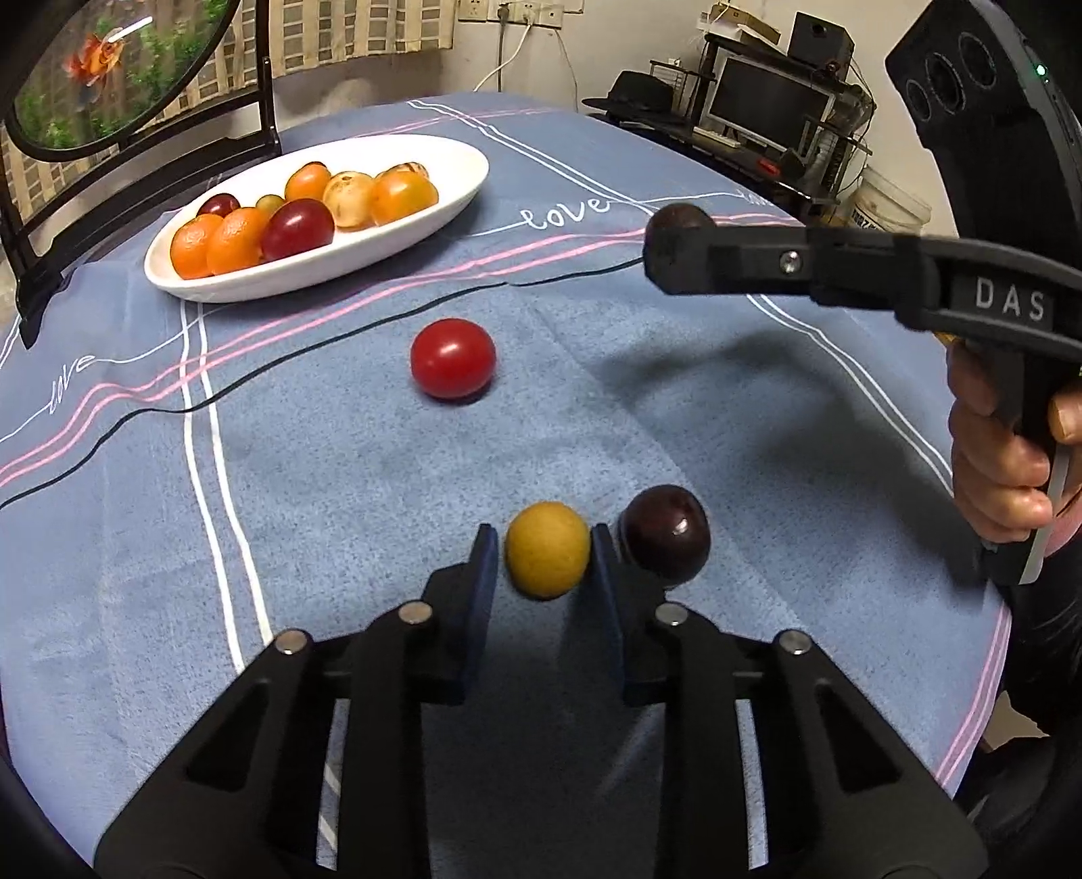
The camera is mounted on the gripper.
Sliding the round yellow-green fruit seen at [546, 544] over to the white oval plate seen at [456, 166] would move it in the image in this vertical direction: up.
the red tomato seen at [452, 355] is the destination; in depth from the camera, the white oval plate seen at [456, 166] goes closer
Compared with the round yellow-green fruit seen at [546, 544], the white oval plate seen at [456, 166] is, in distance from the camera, farther.
